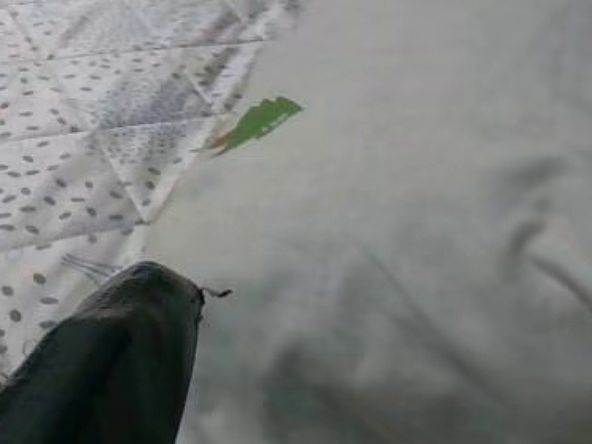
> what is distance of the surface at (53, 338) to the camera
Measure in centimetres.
7.4
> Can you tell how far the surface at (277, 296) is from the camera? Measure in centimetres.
25.3
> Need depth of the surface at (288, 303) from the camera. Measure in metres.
0.251
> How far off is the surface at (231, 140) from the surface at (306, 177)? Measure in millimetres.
67
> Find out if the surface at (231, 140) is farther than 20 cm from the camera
Yes
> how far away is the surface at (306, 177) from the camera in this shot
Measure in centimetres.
27.0
